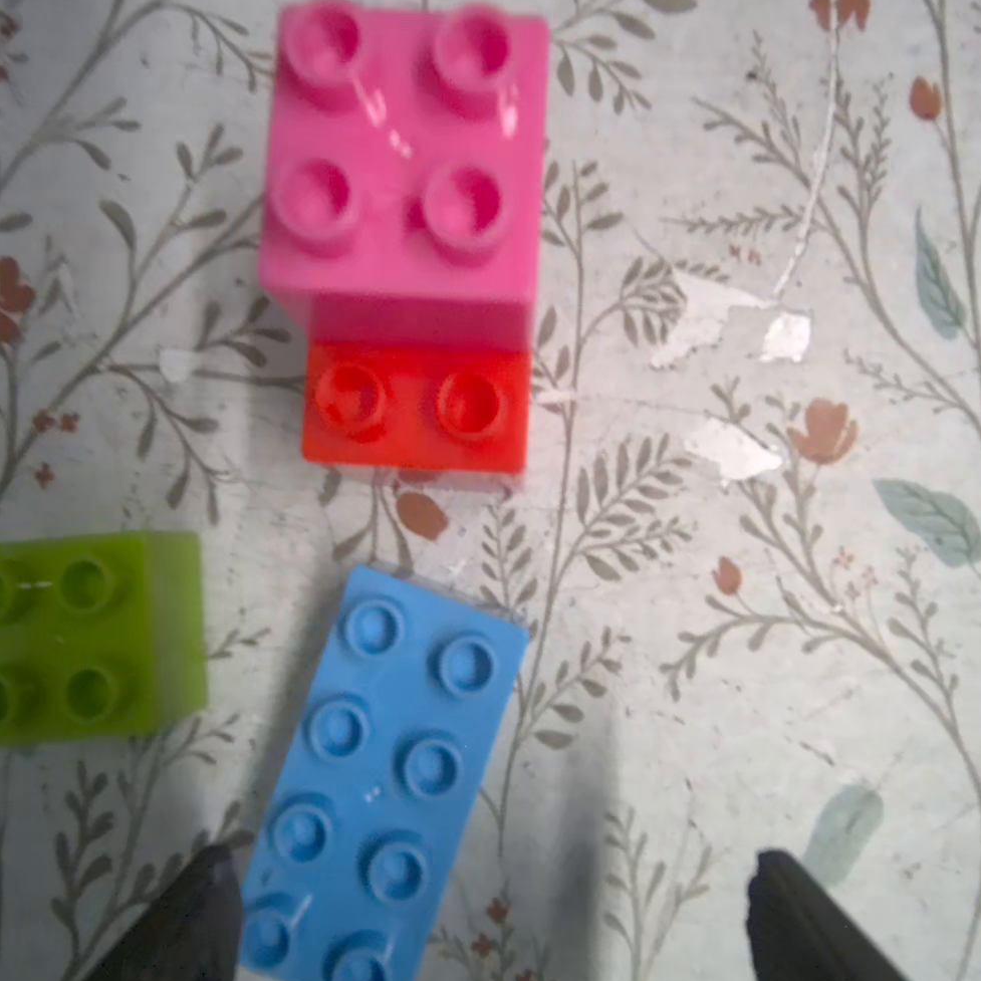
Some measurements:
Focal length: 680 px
The Euclidean distance from the gripper fingertips to the green brick located at (81,609) is 0.079 m.
To grasp the pink brick located at (409,98), the jaws have to slide left.
The approach-axis offset between the TCP and the pink brick located at (409,98) is 0.026 m.
